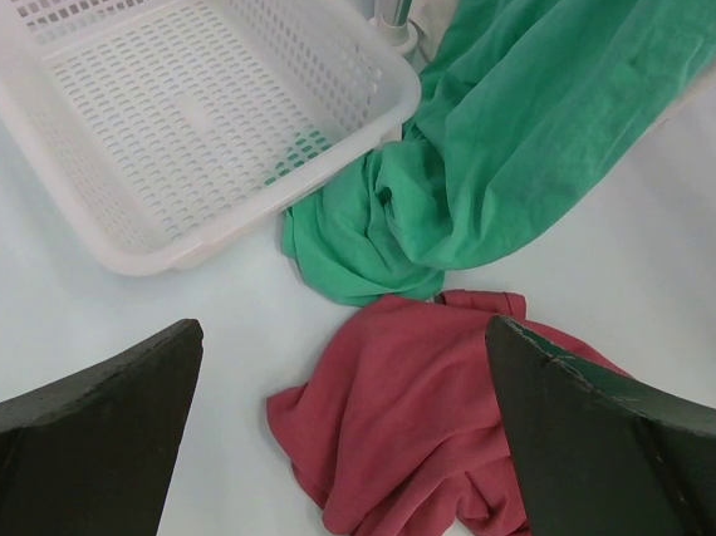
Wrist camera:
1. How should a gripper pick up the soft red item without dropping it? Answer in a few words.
Pinch a fold firmly
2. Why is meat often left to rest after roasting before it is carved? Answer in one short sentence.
Resting helps the meat keep its juices when it is cut.
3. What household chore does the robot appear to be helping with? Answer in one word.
Laundry
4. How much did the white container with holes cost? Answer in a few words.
Can't tell from the photo
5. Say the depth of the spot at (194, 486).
About 13.7 inches.
